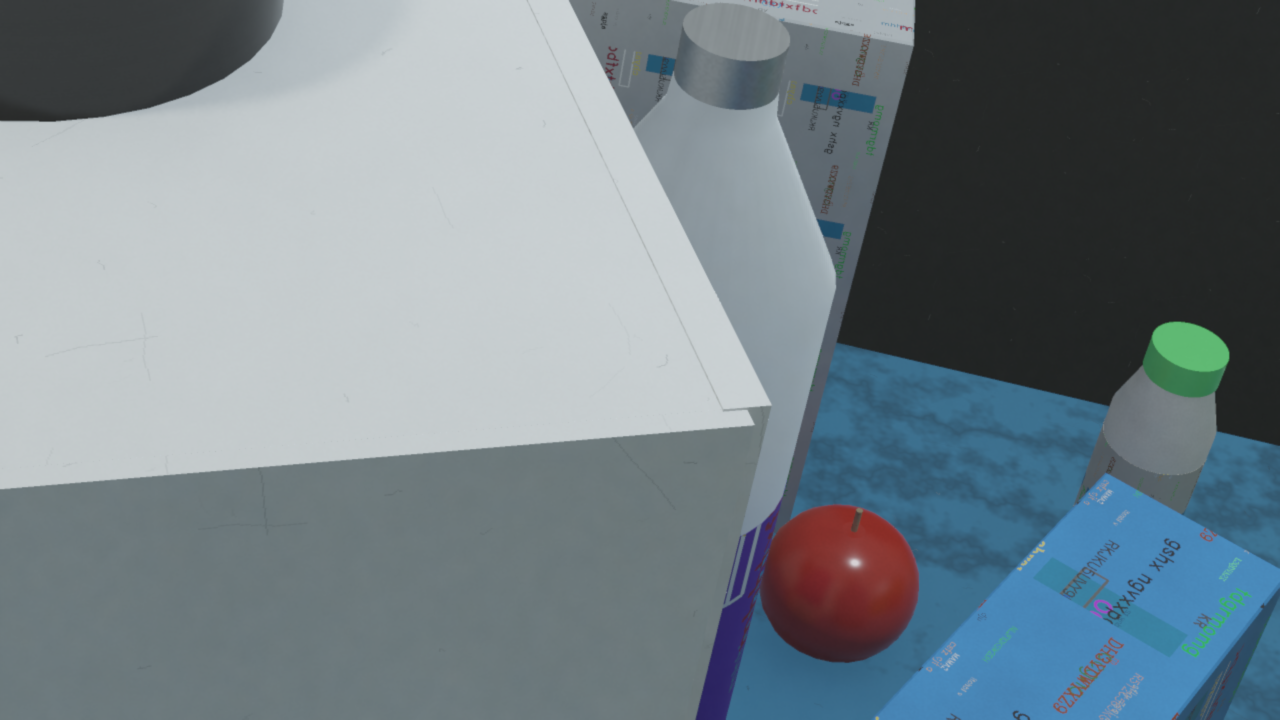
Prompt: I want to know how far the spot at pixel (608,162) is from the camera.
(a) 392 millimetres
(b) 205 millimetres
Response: (a)

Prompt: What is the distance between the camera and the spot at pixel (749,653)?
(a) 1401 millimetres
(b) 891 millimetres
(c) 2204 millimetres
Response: (b)

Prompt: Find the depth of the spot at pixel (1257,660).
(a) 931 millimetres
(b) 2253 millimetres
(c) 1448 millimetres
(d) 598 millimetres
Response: (a)

